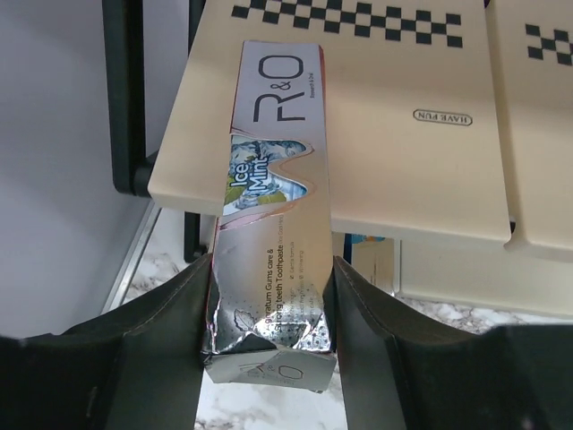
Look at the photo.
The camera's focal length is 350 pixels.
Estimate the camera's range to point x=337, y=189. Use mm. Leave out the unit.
222
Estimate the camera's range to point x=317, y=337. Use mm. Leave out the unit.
115
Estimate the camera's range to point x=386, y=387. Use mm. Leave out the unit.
67
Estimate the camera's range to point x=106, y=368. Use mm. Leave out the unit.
61
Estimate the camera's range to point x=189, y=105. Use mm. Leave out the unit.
239
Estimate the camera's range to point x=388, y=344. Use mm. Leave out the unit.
65
